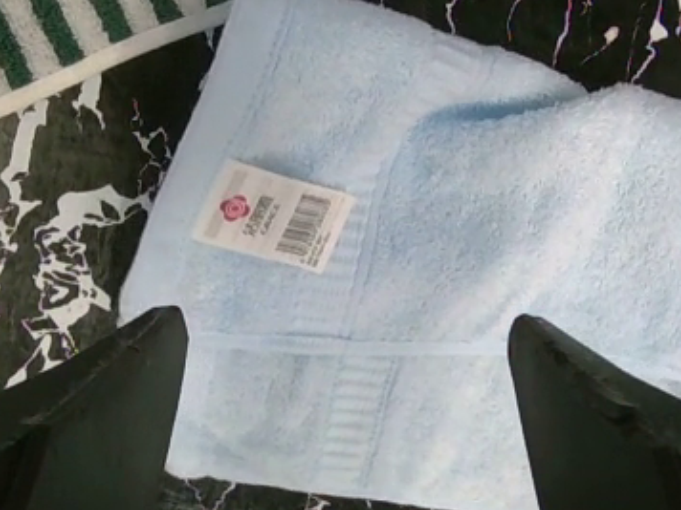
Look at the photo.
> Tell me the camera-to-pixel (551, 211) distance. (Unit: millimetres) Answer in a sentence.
The estimated depth of pixel (551, 211) from the camera is 265 millimeters.
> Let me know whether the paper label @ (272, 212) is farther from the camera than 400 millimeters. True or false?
false
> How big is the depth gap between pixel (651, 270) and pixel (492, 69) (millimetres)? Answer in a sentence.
Pixel (651, 270) is more remote from the camera than pixel (492, 69) by 41 millimeters.
